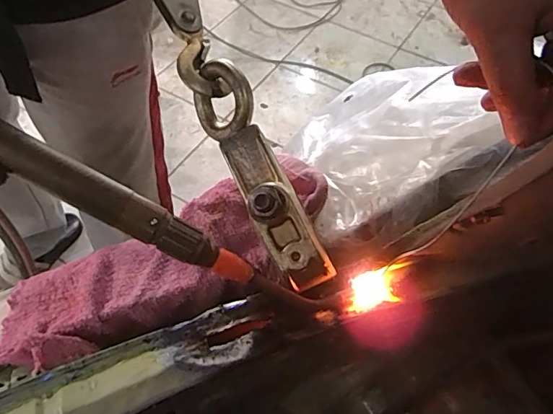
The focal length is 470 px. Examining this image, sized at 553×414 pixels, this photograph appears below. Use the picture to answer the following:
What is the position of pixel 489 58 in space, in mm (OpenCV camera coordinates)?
(110, -76, 243)

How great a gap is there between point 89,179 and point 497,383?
18.60 inches

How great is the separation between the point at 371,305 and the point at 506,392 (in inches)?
10.30

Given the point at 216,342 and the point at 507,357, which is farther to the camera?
the point at 507,357

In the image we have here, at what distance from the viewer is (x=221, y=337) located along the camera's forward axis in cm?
35.2

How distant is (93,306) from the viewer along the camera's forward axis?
39.5cm

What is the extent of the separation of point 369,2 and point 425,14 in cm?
22.6

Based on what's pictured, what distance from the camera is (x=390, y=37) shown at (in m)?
1.741

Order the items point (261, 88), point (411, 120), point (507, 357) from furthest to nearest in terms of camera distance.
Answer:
point (261, 88) > point (507, 357) > point (411, 120)

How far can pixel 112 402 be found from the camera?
322 millimetres

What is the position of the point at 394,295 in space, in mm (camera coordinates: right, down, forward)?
(93, 70, 372)

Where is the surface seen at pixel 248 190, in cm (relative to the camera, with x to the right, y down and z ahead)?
(-2.2, -1.3, 37.1)

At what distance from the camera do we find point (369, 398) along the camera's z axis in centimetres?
50.6

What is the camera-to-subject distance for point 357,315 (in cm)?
36.1

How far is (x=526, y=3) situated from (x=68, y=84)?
448 millimetres

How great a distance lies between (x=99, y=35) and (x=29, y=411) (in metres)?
0.344

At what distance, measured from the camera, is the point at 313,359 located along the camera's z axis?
1.428 feet

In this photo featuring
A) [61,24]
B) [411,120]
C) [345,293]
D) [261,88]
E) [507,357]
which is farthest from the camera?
[261,88]

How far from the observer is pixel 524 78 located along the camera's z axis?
0.243 meters

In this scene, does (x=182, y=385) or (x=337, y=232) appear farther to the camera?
(x=337, y=232)

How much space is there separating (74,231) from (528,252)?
1.101 meters

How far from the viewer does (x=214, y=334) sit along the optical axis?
35.5 cm

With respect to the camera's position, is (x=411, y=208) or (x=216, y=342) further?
(x=411, y=208)
